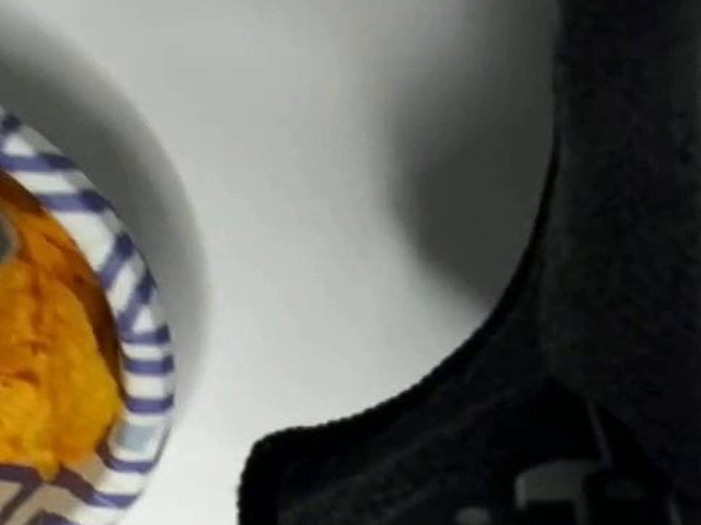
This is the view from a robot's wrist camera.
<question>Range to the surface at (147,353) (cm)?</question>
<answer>27.0 centimetres.</answer>
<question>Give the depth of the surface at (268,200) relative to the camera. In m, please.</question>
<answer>0.291 metres.</answer>
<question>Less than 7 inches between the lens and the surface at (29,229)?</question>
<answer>No.</answer>
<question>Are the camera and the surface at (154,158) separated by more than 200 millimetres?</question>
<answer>Yes.</answer>
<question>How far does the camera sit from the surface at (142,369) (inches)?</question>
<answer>10.7 inches.</answer>
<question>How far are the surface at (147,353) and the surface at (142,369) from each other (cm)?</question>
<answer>0.5 centimetres.</answer>
